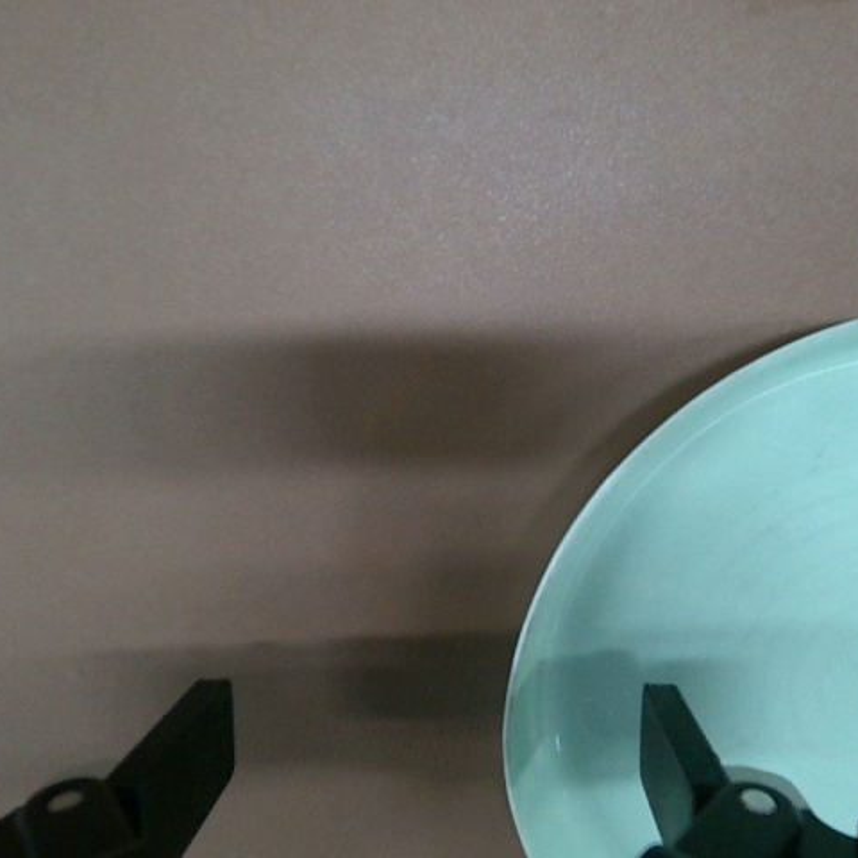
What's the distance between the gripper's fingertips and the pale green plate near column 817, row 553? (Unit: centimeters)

9.4

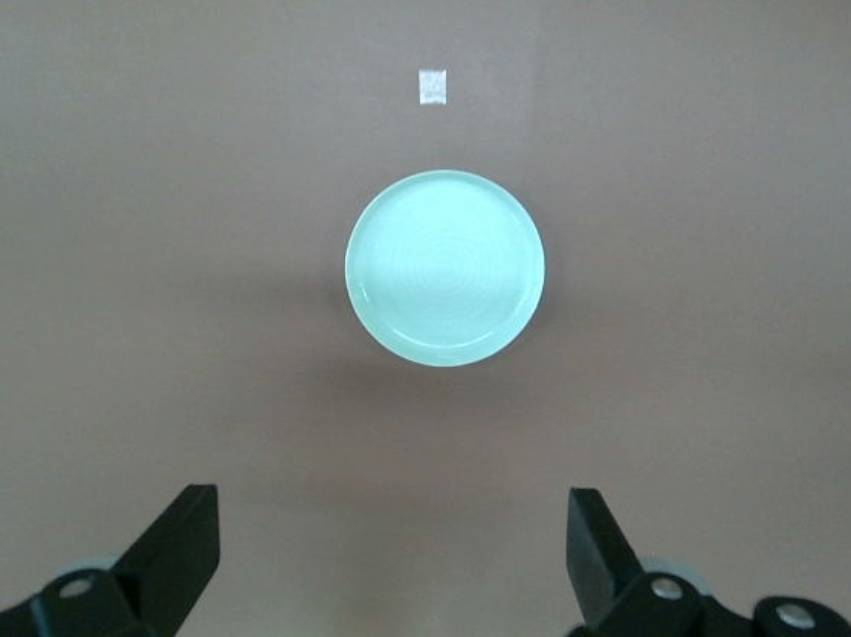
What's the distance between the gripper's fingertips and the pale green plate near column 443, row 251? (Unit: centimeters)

40.7

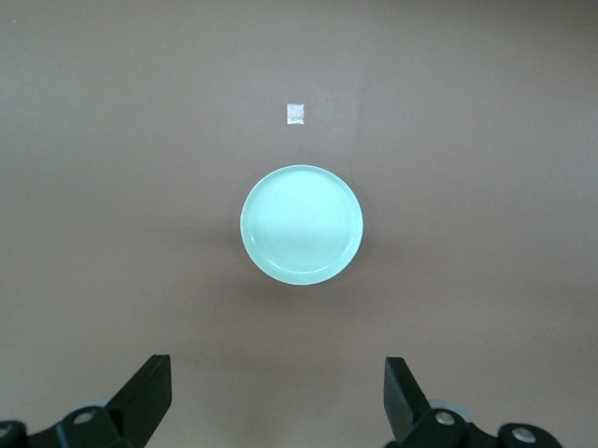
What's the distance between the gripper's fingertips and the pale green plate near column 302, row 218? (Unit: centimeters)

40.5

